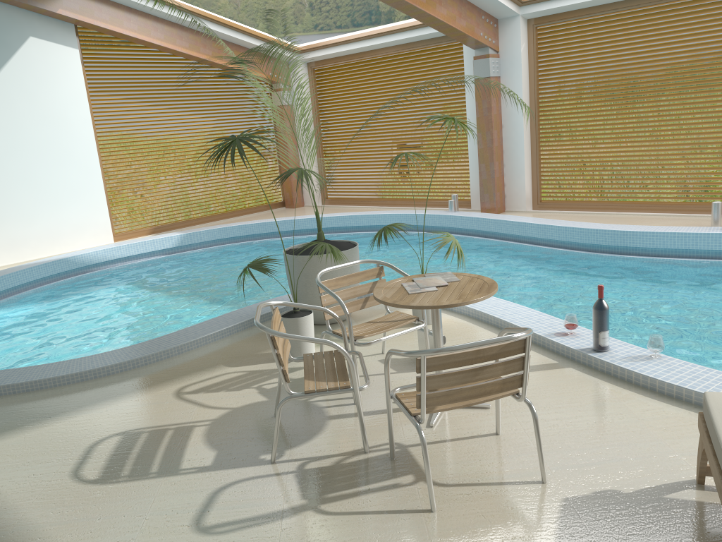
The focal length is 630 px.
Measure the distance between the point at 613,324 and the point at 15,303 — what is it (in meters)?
7.46

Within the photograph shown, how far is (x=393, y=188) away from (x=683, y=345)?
8315mm

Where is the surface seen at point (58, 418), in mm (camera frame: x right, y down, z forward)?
(-1940, 944, 4016)

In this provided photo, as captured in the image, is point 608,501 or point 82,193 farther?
point 82,193

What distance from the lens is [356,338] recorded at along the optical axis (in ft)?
12.8

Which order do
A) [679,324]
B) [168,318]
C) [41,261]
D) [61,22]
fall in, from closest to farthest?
[679,324] → [168,318] → [41,261] → [61,22]

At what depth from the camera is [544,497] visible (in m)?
2.73

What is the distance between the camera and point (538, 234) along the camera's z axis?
882 cm

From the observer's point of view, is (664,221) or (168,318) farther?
(664,221)

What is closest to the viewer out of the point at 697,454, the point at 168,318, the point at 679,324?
the point at 697,454

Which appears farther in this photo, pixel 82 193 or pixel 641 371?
pixel 82 193

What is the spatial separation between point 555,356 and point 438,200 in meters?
7.71

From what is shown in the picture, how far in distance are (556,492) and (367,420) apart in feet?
3.87

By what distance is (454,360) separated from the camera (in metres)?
2.67

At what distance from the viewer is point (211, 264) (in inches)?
385

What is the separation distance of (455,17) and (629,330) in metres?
5.64

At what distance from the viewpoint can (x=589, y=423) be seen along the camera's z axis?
10.9 feet

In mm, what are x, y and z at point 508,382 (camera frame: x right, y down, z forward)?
(665, 503, 2813)

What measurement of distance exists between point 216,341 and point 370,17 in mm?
14712

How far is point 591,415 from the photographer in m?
3.41

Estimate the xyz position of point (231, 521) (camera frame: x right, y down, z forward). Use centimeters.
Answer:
(-57, 111, 277)

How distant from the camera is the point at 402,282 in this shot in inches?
146

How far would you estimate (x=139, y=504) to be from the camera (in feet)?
9.72
